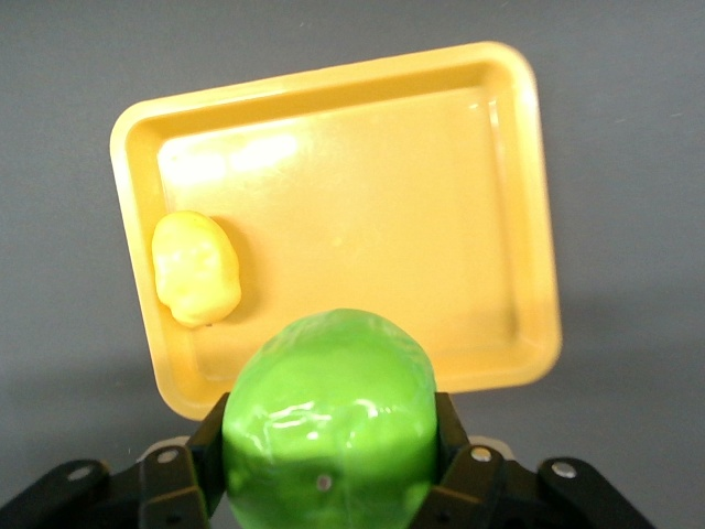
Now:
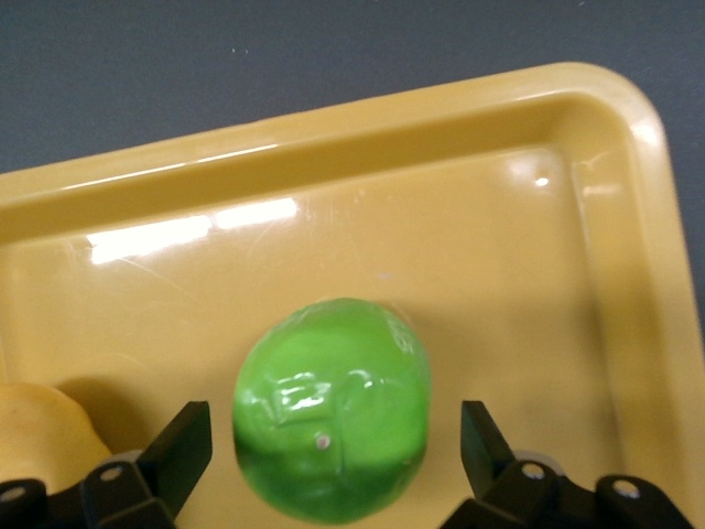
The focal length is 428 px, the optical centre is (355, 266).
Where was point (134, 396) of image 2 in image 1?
[241, 227]
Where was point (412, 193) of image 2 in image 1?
[402, 114]
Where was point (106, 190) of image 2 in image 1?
[233, 105]
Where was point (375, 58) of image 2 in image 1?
[384, 33]
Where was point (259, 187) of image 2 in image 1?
[316, 108]
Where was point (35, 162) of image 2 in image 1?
[182, 89]
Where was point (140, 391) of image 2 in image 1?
[244, 225]
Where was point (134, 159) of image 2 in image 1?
[251, 88]
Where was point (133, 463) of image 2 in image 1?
on the gripper
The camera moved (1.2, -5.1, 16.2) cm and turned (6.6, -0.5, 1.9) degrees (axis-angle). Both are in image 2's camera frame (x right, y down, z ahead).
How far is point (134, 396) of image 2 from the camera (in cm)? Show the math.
Same point in image 1: (241, 227)
Lens distortion: small
With the camera's turn undone = (241, 227) rotated by (-6.6, 0.5, -1.9) degrees = (245, 280)
Parallax in y = 280 - 396 = -116 px
Pixels from centre = 280 - 266 = 14 px
Depth = (focal length * move down - pixels from centre * move ahead) / parallax = (428 * (-5.1) - 14 * 16.2) / (-116) = (-2182.8 - 226.8) / (-116) = -2409.6 / (-116) = 20.8 cm
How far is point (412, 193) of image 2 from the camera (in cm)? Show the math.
Same point in image 1: (402, 114)
Lens distortion: small
With the camera's turn undone = (402, 114) rotated by (-6.6, 0.5, -1.9) degrees = (400, 166)
Parallax in y = 166 - 193 = -27 px
Pixels from centre = 166 - 266 = -100 px
Depth = (focal length * move down - pixels from centre * move ahead) / parallax = (428 * (-5.1) - (-100) * 16.2) / (-27) = (-2182.8 - (-1620)) / (-27) = -562.8 / (-27) = 20.8 cm
